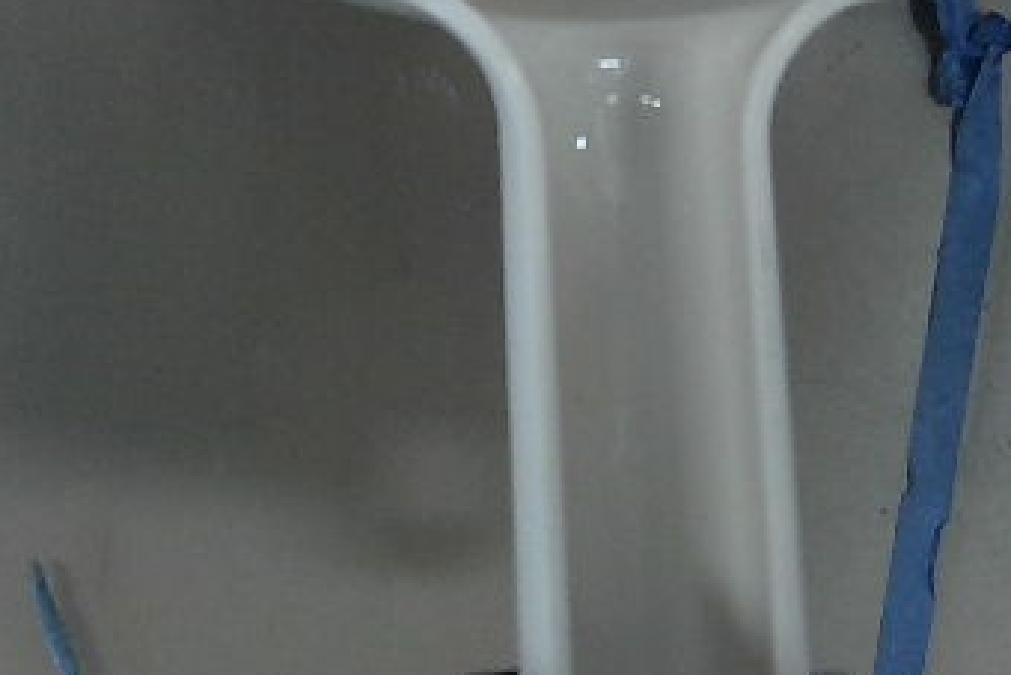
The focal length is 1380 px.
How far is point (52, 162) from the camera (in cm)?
23.7
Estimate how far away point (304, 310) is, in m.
0.24
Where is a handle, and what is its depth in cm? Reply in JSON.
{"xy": [655, 521], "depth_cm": 15.8}
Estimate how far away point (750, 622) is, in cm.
15.2
